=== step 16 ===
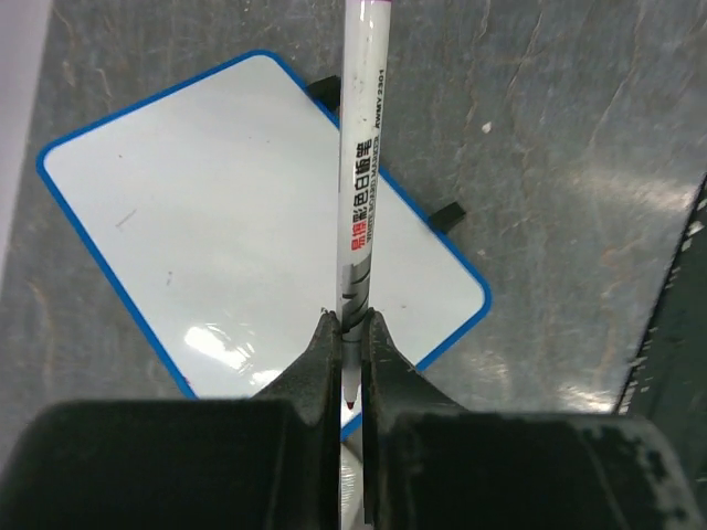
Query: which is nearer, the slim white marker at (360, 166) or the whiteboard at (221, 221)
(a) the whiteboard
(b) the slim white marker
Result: (b)
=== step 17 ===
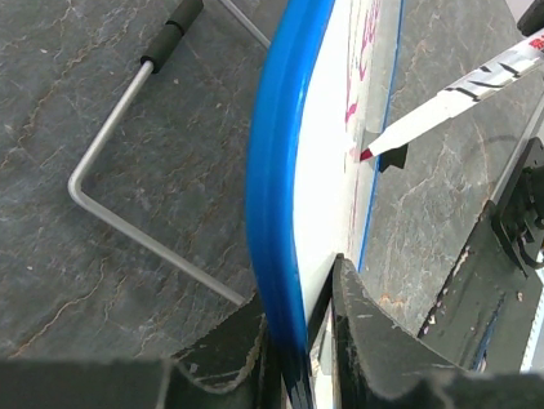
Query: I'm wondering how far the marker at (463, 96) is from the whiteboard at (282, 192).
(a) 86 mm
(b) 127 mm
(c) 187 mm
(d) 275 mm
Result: (b)
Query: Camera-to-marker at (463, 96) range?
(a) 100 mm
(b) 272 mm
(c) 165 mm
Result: (c)
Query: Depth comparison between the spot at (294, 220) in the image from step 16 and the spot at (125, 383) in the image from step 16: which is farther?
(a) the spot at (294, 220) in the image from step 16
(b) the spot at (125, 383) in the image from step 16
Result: (b)
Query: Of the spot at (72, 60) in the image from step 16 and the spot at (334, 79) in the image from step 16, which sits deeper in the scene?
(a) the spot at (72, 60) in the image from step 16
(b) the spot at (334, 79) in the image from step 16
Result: (a)
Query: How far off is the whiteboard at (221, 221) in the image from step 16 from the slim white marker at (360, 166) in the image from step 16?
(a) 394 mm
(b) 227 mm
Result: (b)
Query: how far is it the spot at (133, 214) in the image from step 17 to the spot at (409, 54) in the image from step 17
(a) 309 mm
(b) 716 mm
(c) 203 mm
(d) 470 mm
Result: (a)
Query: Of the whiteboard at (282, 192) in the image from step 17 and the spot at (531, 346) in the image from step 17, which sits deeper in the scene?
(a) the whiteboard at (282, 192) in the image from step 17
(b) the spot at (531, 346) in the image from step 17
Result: (b)
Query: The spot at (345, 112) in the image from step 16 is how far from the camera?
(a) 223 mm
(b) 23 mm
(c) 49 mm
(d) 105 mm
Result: (d)
